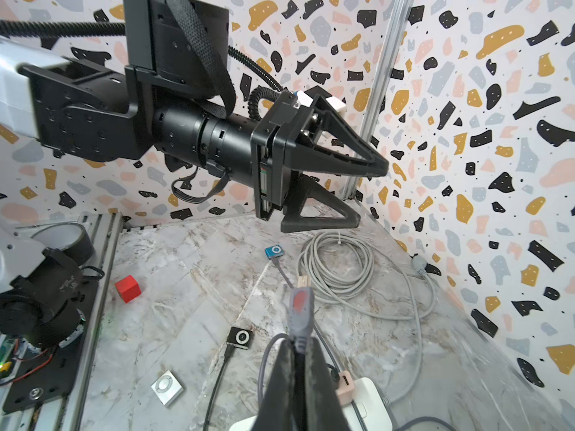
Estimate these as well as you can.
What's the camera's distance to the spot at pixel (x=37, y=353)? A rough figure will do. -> Close to 15 inches.
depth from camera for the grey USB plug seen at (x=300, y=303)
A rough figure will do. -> The grey USB plug seen at (x=300, y=303) sits about 4 inches away.
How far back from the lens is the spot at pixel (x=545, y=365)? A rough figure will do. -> Roughly 17 inches from the viewpoint.
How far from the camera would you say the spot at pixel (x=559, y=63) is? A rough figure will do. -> The spot at pixel (x=559, y=63) sits about 14 inches away.
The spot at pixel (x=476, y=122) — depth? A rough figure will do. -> About 19 inches from the camera.
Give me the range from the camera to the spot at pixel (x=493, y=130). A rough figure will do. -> The spot at pixel (x=493, y=130) sits about 18 inches away.
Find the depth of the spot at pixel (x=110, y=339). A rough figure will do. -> Its depth is about 17 inches.
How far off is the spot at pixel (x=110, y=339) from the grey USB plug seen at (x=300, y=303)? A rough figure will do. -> Looks like 19 inches.
